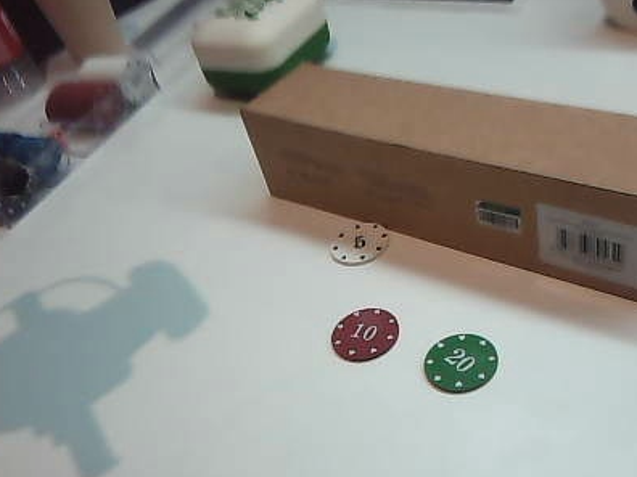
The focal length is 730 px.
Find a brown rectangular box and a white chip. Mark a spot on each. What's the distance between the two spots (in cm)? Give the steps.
Brown rectangular box: pixel (599, 199), depth ≈ 35.4 cm
White chip: pixel (359, 243), depth ≈ 46.5 cm
Difference in the image plane ≈ 12.2 cm
Depth difference = 46.5 - 35.4 = 11.1 cm
Straight-line distance = sqrt(difference in the image plane^2 + depth difference^2) = sqrt(12.2^2 + 11.1^2) = 16.5 cm
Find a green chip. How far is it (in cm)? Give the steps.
Pixel: (462, 360)
Edge pixels: (425, 363), (497, 363)
Span in the image = 497 - 425 = 72 px
True span ≈ 3.8 cm
Depth = focal length * true span / span in the image = 730 * 3.8 / 72 = 38.5 cm
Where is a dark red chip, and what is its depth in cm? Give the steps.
Pixel: (365, 334)
Edge pixels: (332, 334), (398, 334)
Span in the image = 398 - 332 = 66 px
True span ≈ 3.8 cm
Depth = focal length * true span / span in the image = 730 * 3.8 / 66 = 42.0 cm
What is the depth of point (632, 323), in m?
0.374
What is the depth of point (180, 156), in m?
0.589
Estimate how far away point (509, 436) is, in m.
0.344
